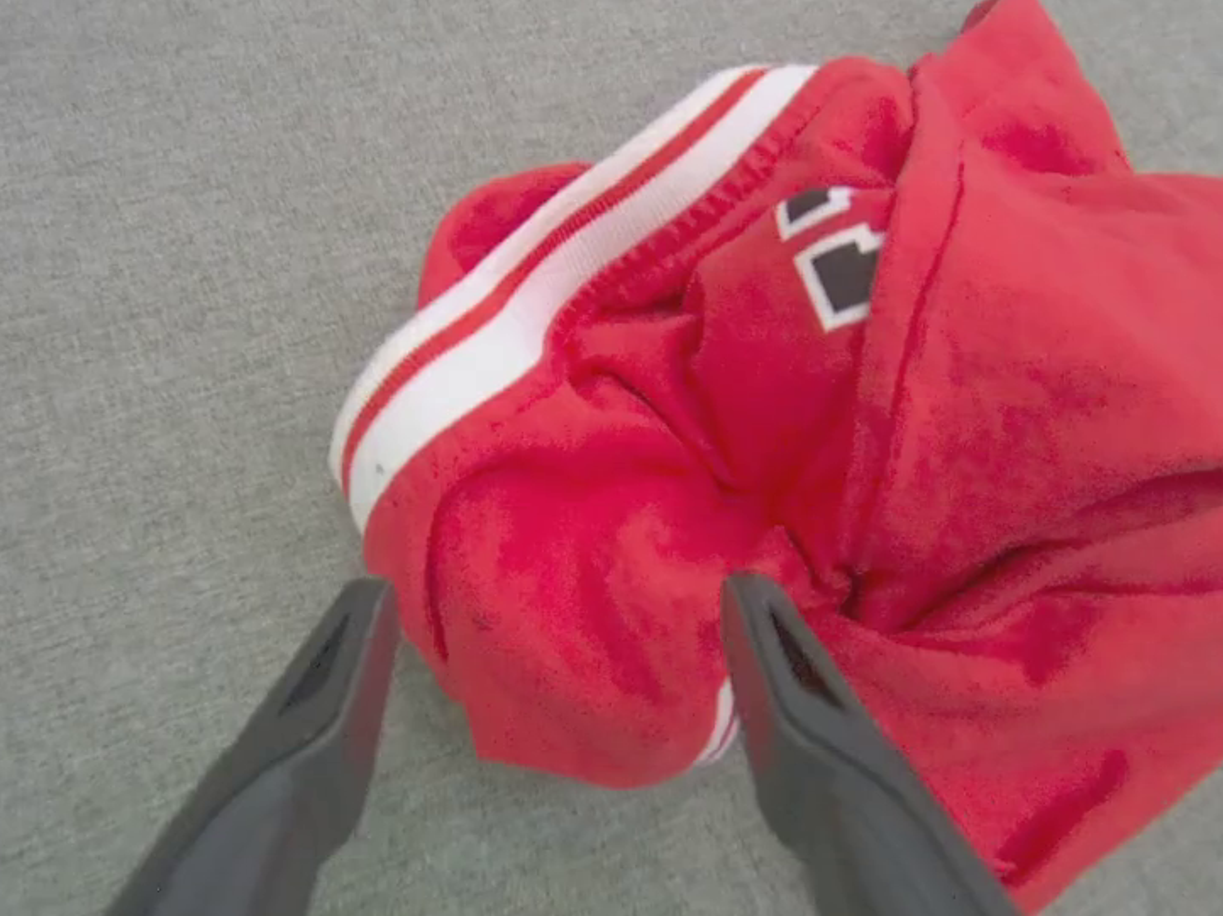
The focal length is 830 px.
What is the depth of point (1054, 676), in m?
0.120
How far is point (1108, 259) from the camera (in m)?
0.111
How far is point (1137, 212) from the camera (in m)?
0.128
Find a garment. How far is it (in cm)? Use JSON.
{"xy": [864, 351], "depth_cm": 11.2}
